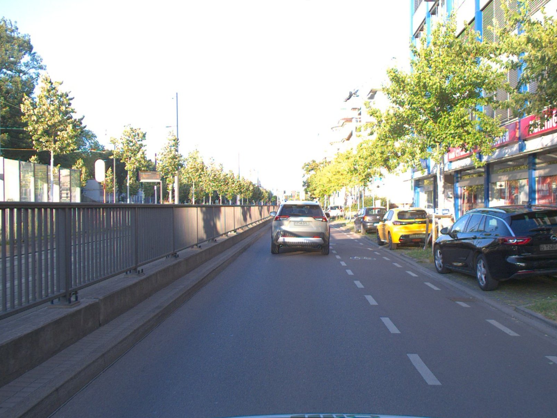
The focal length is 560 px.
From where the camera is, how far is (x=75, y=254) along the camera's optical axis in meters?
6.05

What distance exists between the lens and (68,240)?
5.81 metres

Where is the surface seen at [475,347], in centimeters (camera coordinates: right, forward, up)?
(221, 624, -149)

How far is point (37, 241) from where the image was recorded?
17.0 feet

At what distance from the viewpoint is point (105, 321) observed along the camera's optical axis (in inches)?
250

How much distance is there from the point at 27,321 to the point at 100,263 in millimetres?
1727

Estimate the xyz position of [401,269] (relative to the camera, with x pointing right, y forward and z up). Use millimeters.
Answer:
(3111, 14028, -1455)

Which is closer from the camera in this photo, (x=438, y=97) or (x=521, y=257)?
(x=521, y=257)

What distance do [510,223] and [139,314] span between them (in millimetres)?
6569

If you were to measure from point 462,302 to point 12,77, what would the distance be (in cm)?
7415

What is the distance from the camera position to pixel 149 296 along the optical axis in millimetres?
8193

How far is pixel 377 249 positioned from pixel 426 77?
22.4 feet

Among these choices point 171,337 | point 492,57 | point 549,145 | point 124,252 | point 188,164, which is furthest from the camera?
point 188,164

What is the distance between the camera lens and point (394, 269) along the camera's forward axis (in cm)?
1410

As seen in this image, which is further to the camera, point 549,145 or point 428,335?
point 549,145

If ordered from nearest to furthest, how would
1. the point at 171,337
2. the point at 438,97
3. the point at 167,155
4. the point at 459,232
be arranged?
the point at 171,337 < the point at 459,232 < the point at 438,97 < the point at 167,155

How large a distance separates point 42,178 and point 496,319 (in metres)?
20.7

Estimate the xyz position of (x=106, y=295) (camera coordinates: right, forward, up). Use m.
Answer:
(-1.95, 6.49, -0.93)

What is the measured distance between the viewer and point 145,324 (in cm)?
658

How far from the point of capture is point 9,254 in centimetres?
472

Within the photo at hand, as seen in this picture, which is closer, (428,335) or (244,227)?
(428,335)

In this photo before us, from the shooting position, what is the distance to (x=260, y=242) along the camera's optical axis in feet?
75.2

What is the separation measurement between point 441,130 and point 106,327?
13.0m
